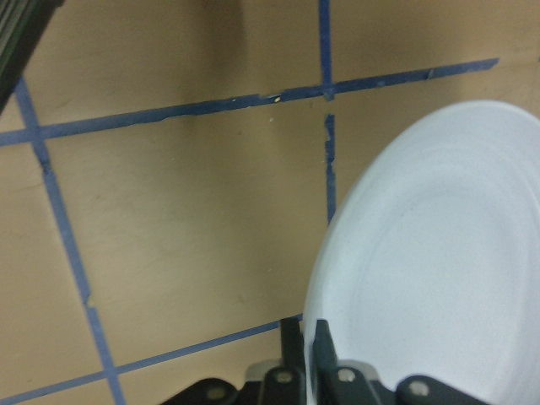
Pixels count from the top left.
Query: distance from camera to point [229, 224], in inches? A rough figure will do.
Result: 15 inches.
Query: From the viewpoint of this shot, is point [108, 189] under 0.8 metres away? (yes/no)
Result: Yes.
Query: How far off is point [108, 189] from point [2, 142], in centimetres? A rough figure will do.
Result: 8 centimetres.
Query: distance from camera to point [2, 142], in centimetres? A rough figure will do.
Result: 29 centimetres.
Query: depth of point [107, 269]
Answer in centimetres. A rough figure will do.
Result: 35 centimetres.
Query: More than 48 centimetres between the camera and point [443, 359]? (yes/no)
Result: No.
